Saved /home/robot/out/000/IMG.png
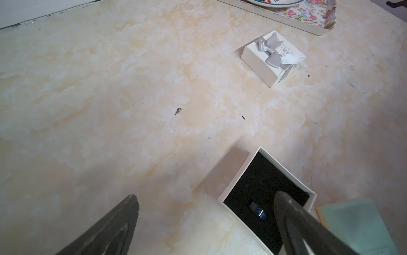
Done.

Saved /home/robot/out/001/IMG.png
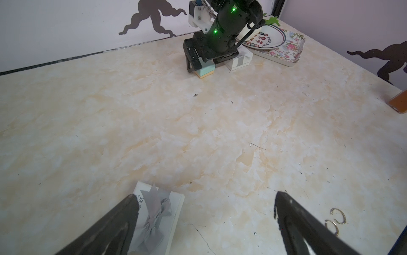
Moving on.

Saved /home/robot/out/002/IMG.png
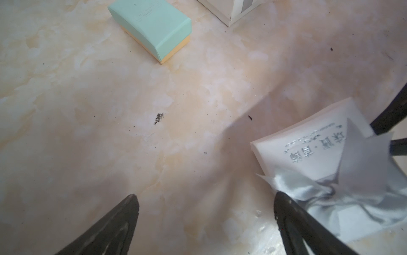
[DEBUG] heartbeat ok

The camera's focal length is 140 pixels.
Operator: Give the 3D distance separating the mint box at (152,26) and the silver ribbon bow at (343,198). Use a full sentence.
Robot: Going straight from the mint box at (152,26) to the silver ribbon bow at (343,198) covers 20.4 cm.
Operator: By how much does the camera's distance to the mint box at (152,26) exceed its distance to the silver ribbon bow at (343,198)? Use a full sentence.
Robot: Relative to the camera, the mint box at (152,26) is deeper than the silver ribbon bow at (343,198) by 6.3 cm.
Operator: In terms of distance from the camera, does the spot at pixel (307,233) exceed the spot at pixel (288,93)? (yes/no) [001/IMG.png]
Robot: no
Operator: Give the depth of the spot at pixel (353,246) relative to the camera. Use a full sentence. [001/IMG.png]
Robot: Seen from the camera, the spot at pixel (353,246) lies at a depth of 22.0 cm.
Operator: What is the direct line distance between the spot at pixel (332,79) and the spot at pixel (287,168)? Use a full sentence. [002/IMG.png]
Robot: In the real scene, the spot at pixel (332,79) and the spot at pixel (287,168) are separated by 15.1 cm, point to point.
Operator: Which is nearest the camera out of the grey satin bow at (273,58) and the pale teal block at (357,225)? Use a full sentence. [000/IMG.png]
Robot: In the comparison between the grey satin bow at (273,58) and the pale teal block at (357,225), the closer to the camera is the pale teal block.
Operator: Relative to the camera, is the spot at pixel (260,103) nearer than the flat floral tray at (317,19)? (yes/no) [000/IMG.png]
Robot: yes
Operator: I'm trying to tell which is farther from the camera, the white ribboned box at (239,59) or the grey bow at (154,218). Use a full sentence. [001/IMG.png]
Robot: Between the white ribboned box at (239,59) and the grey bow at (154,218), the greater distance from the camera belongs to the white ribboned box.
